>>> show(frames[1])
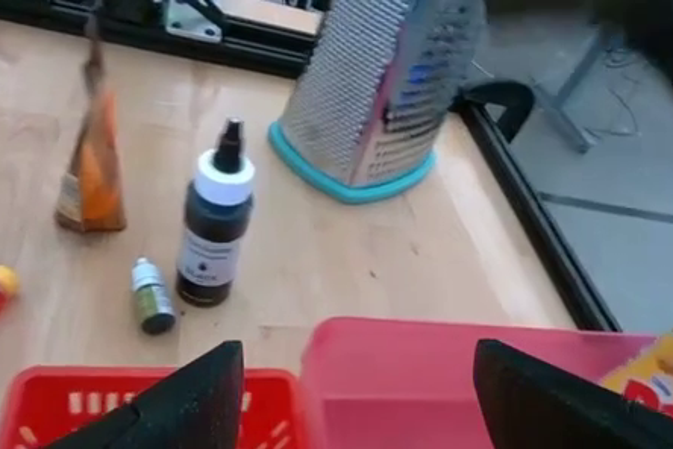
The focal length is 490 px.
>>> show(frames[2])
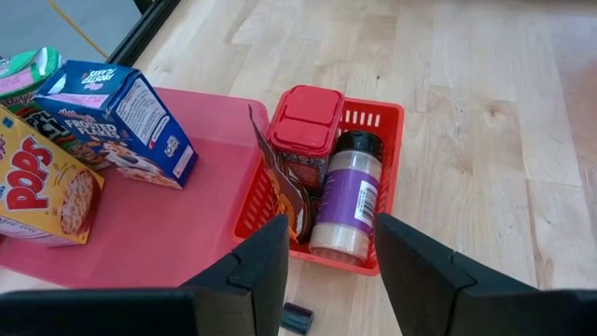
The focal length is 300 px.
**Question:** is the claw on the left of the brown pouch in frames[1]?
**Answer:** no

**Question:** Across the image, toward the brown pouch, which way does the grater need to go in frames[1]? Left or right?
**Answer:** left

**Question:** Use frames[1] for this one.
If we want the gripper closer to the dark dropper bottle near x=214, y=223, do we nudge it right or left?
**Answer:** left

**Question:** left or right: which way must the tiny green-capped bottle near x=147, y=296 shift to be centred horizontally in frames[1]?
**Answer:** right

